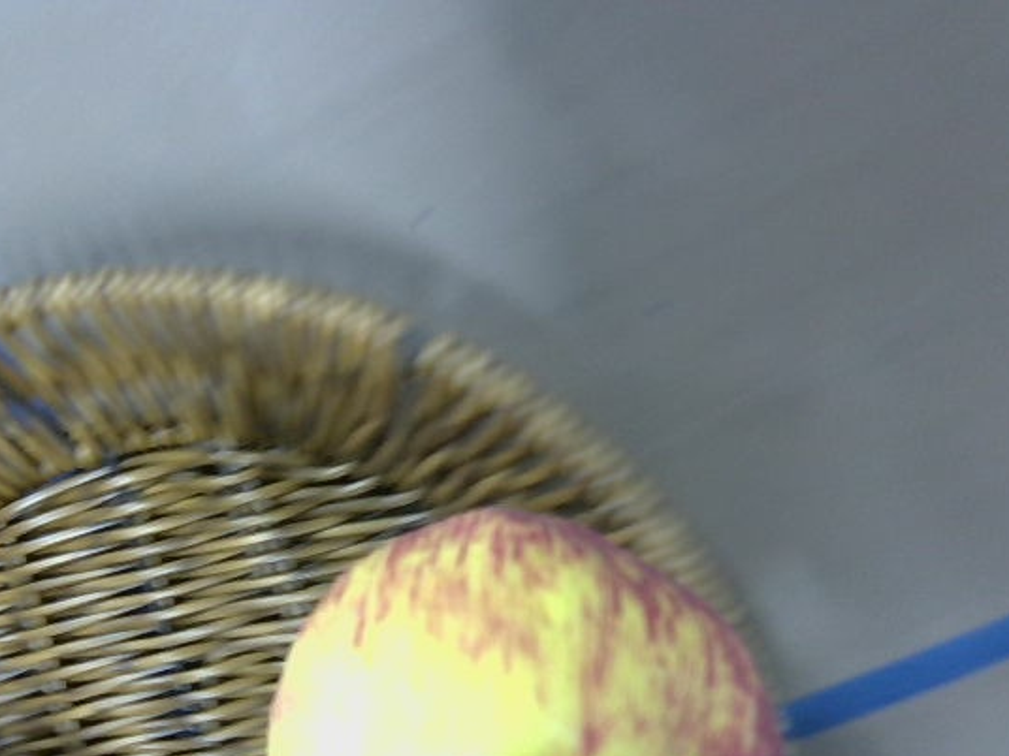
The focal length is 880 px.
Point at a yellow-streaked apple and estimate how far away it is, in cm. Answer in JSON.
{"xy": [526, 723], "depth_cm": 10.1}
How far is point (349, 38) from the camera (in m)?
0.186
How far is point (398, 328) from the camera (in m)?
0.170
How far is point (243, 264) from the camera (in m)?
0.195
